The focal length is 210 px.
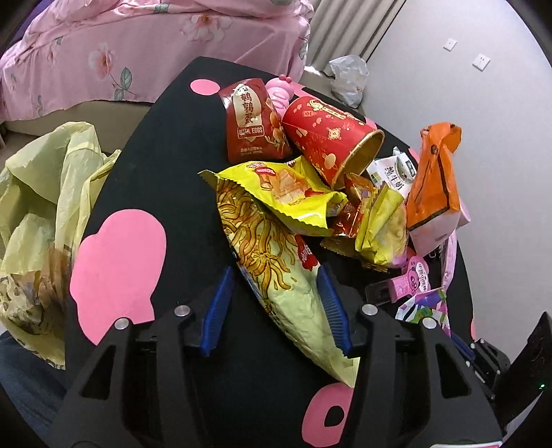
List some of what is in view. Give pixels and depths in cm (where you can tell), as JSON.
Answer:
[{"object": "yellow plastic bag", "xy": [45, 214]}, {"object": "red quail-egg pouch", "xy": [252, 121], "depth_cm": 15.7}, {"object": "red paper cup", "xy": [331, 138], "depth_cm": 15.6}, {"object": "yellow chip bag", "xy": [293, 193], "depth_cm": 12.0}, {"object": "round black table", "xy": [179, 165], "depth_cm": 15.0}, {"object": "orange bag", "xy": [435, 179], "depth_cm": 15.1}]

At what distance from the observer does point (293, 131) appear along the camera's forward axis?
0.181 meters

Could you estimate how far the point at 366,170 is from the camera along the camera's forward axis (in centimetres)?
20.9

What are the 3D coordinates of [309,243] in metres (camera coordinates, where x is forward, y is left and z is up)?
(0.161, -0.028, -0.018)

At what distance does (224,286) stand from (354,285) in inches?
4.38

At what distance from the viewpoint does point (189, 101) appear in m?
0.191

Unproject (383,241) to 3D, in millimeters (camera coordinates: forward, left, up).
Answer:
(150, -86, -16)

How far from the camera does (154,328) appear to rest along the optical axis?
0.213 feet

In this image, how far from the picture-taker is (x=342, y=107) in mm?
337

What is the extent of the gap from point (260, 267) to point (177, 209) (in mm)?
71

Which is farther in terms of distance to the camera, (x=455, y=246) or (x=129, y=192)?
(x=455, y=246)

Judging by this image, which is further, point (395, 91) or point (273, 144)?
point (395, 91)

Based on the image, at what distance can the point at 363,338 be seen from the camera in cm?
6.3

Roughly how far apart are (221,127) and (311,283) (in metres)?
0.163

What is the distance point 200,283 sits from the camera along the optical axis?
11.7cm

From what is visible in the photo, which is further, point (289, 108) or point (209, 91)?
point (209, 91)

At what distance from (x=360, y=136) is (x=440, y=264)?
219 mm

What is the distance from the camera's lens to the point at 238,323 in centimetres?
11.4
